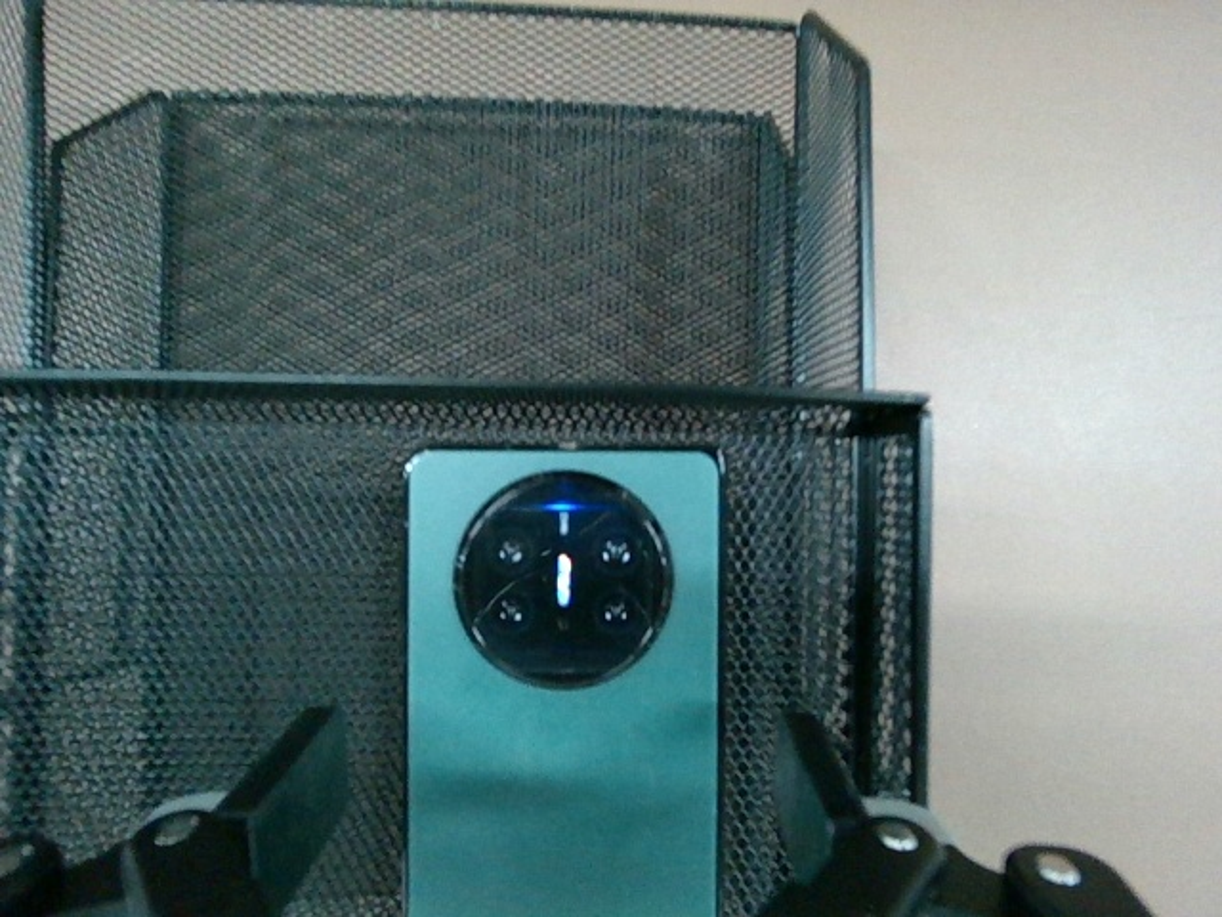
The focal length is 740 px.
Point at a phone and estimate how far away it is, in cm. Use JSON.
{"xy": [566, 767], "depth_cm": 15.9}
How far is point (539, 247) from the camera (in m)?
0.300
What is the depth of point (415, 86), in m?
0.300
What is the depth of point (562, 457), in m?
0.161
